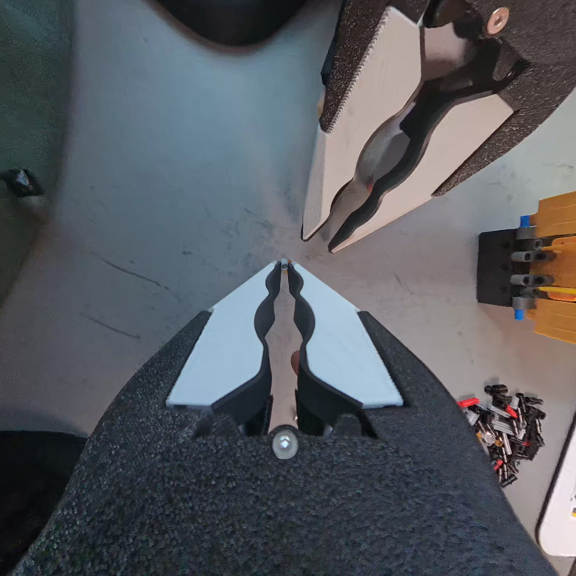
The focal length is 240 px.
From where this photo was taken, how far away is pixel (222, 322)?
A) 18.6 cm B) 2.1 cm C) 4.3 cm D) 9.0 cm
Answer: D
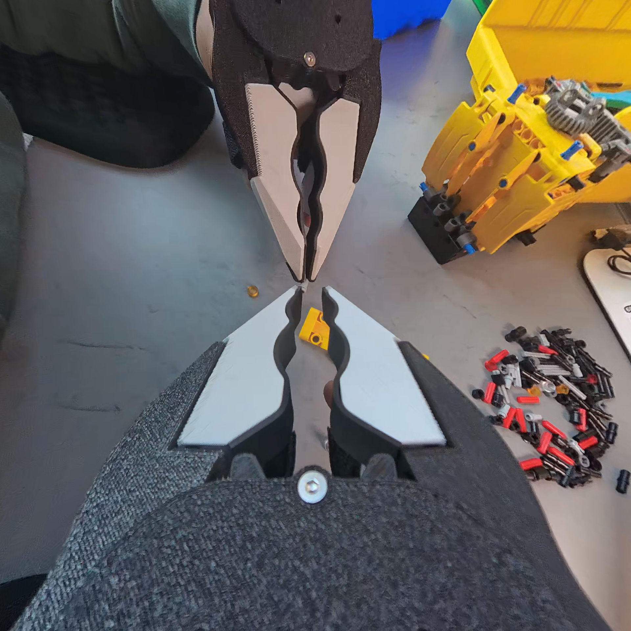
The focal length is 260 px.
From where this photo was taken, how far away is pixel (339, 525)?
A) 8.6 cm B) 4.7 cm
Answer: B
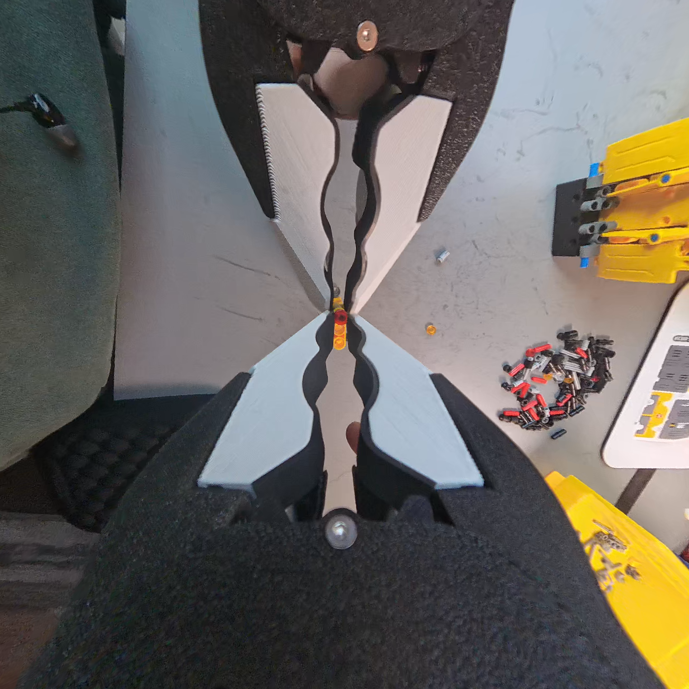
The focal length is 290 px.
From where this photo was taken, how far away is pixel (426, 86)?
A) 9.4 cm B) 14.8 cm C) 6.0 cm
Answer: A
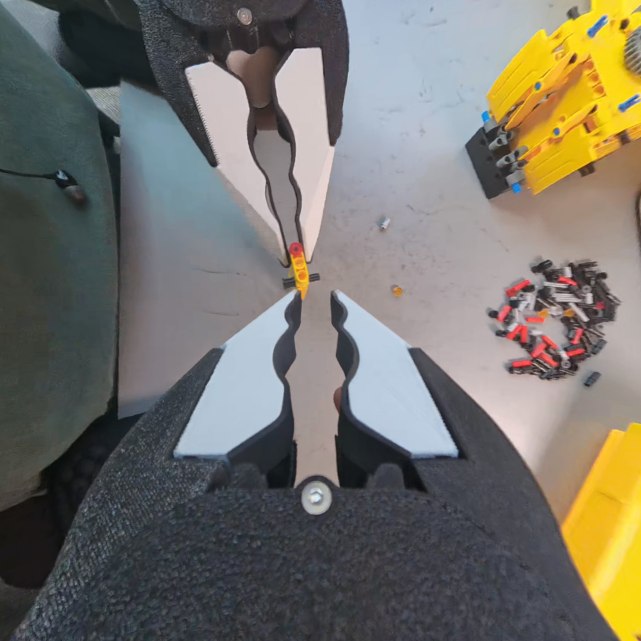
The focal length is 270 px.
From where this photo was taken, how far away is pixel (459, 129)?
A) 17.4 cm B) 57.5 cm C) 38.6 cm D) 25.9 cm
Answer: D
